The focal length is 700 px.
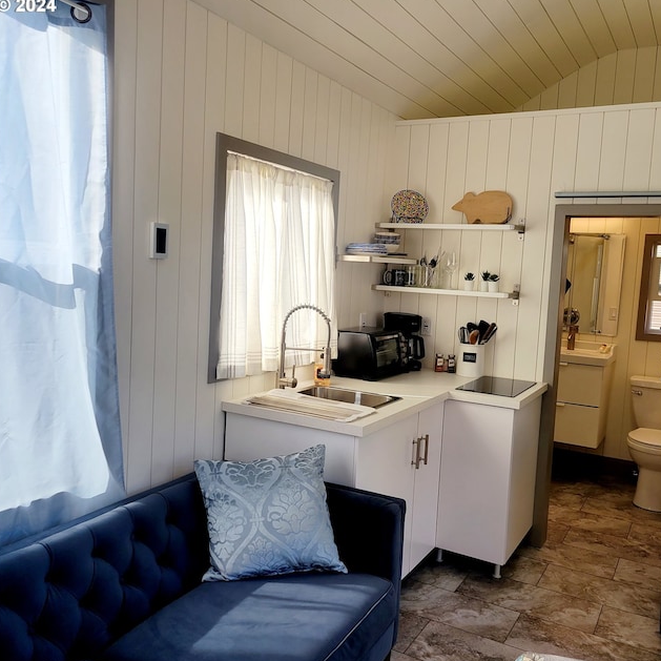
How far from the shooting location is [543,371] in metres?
3.80

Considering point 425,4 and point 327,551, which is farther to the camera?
point 425,4

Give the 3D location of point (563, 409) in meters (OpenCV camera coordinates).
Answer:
(1.70, 0.57, 5.09)

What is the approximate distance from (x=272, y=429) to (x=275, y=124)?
1.32 metres

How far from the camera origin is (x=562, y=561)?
3.66m

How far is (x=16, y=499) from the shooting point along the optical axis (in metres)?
1.96

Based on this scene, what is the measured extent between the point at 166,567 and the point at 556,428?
3609 millimetres

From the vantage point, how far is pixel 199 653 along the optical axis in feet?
6.08

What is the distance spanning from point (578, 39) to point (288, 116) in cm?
198

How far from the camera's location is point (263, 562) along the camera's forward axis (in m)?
2.30

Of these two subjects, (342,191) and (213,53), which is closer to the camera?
(213,53)

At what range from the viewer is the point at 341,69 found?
3.39 metres

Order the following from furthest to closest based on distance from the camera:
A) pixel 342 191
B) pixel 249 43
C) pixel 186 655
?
pixel 342 191 → pixel 249 43 → pixel 186 655

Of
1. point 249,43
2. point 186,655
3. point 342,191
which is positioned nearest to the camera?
point 186,655

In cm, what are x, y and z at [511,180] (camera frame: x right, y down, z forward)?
(99, -82, 382)

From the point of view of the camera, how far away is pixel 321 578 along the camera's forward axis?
234 cm

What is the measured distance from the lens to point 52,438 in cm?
204

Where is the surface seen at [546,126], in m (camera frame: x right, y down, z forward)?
(1.15, -1.08, 3.70)

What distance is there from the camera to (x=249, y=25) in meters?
2.79

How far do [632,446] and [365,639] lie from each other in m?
3.04

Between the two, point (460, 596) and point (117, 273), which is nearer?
point (117, 273)

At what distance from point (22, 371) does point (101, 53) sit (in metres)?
0.99

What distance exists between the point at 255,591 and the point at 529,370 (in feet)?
7.16
